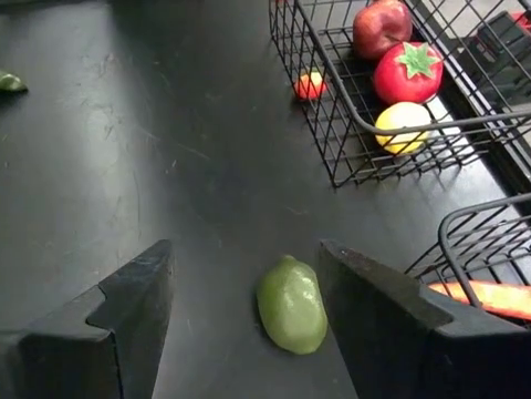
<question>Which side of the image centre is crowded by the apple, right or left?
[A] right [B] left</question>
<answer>A</answer>
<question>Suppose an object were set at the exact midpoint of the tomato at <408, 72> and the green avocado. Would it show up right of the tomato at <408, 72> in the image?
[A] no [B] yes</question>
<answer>A</answer>
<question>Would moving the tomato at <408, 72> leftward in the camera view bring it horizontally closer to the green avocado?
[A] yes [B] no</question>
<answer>A</answer>
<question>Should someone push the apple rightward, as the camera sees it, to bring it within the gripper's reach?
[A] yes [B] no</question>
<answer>B</answer>
